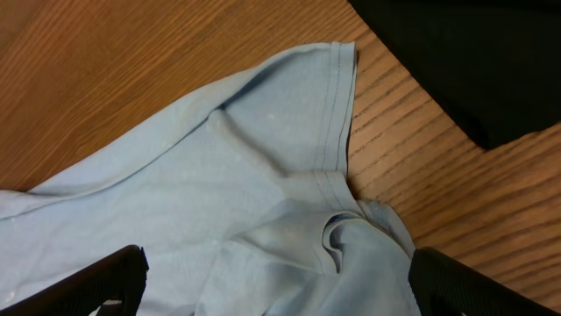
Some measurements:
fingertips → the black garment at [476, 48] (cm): 16.5
